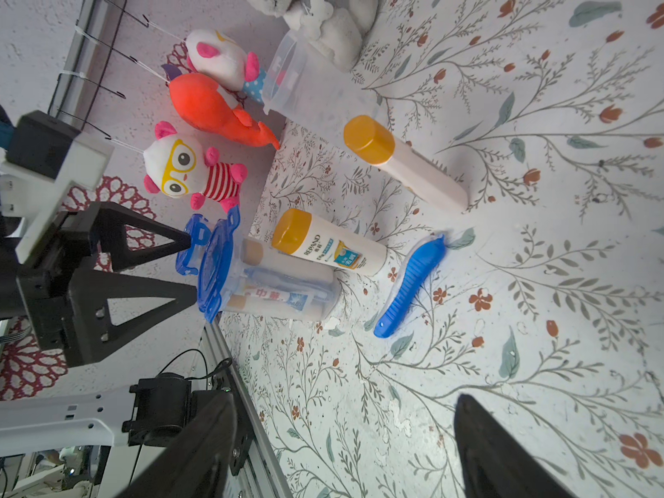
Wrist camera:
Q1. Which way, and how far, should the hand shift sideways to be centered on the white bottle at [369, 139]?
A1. 1.4 centimetres right

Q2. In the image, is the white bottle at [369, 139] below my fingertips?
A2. no

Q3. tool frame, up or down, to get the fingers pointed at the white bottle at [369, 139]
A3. up

